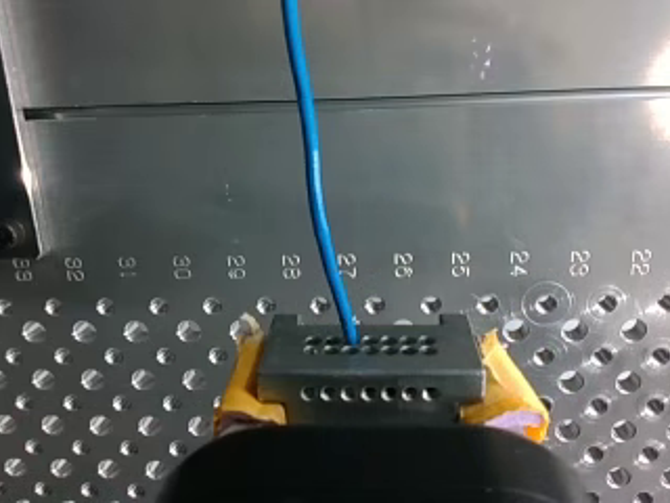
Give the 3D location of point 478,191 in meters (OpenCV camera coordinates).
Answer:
(0.048, -0.020, 0.211)

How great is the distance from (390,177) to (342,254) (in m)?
0.03

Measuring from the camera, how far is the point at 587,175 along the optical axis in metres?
0.20

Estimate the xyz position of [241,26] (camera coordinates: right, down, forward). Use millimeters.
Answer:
(-30, -72, 205)

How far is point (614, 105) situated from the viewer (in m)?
0.20

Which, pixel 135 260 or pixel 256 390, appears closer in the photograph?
pixel 256 390

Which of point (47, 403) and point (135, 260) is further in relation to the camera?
point (47, 403)

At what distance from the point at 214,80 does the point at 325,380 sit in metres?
0.13

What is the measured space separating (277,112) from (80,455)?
161 mm

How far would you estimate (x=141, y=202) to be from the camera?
22.5 cm

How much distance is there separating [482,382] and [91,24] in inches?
6.82

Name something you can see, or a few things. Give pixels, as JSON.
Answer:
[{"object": "blue cable", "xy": [317, 158]}]

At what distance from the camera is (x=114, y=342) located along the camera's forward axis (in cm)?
24.3

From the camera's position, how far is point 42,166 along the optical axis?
8.89 inches

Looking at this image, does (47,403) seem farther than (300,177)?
Yes

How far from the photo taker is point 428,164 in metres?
0.21

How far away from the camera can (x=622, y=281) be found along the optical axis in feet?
0.70

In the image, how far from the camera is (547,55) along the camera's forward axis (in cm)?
19.7
